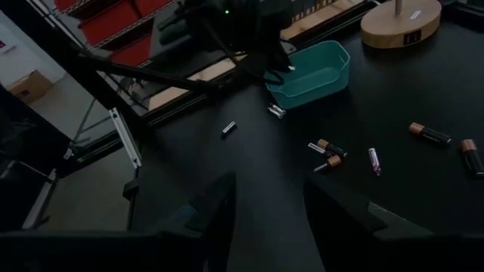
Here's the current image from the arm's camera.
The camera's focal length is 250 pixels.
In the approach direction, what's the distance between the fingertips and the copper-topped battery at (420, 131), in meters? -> 0.227 m
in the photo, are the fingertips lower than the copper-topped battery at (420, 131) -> yes
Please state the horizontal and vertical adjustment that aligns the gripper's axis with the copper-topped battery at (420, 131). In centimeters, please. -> 23.6 cm to the right, 5.6 cm down
